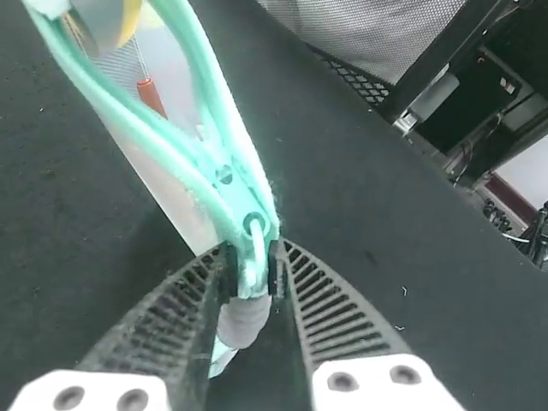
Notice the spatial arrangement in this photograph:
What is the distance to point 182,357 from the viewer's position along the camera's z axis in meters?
0.088

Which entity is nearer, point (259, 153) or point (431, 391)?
point (431, 391)

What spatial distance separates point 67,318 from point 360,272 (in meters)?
0.239

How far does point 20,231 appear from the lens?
0.267 m

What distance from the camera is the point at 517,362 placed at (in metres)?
0.365

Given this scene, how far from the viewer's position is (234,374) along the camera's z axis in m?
0.268

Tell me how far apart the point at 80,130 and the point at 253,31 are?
26.7 cm

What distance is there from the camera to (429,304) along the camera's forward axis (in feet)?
1.197

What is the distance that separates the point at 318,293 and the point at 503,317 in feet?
1.208

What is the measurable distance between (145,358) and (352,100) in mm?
451

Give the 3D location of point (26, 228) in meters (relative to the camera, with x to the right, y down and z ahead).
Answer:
(-0.168, 0.020, 0.269)

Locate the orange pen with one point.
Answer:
[150, 95]

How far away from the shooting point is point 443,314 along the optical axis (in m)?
0.364

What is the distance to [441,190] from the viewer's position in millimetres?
458

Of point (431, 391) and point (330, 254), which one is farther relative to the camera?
point (330, 254)

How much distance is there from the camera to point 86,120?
1.073ft

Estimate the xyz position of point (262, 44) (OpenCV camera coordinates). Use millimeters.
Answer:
(-8, -193, 485)

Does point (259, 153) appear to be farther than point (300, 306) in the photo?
Yes
